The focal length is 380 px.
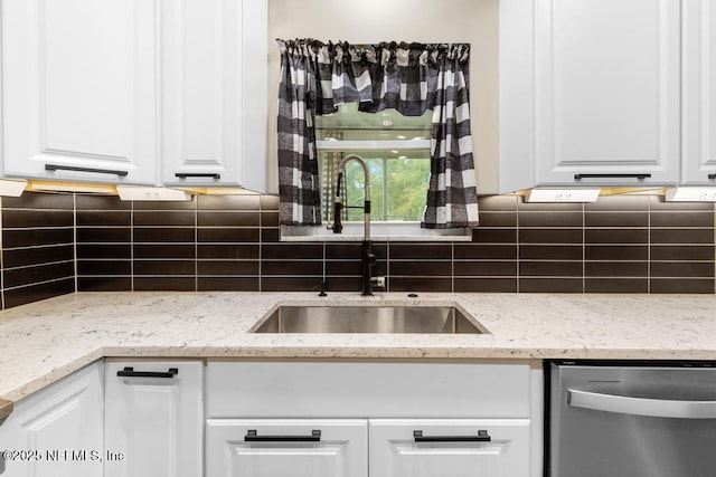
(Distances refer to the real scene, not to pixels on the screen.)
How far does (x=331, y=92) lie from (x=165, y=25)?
710mm

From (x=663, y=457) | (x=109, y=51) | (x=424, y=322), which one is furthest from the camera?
(x=424, y=322)

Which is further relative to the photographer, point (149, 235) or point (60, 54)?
point (149, 235)

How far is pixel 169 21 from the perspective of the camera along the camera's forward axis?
4.59 ft

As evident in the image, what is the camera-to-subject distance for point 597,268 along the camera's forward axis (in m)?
1.79

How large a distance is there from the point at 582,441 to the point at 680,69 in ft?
4.36

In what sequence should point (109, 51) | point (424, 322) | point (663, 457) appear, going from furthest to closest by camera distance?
point (424, 322)
point (109, 51)
point (663, 457)

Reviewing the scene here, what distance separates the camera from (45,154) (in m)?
1.13

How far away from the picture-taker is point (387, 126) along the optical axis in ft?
6.19

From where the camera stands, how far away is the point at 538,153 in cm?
143

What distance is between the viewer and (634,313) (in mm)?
1443

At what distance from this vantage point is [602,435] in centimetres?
104

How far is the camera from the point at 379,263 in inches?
71.7

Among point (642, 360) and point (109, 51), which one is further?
point (109, 51)

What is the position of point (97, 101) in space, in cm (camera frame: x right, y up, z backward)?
(-84, 45, -124)

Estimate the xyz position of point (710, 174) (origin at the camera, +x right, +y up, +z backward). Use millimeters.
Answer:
(1275, 230, -1383)

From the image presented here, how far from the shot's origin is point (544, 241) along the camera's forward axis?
179 cm

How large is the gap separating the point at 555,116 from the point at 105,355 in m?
1.66

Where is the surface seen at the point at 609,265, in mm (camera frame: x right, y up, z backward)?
(1171, -125, -1785)

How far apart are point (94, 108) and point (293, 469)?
127 cm

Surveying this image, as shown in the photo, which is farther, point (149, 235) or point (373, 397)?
point (149, 235)

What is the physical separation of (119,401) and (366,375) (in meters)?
0.69

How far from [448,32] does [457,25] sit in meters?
0.05
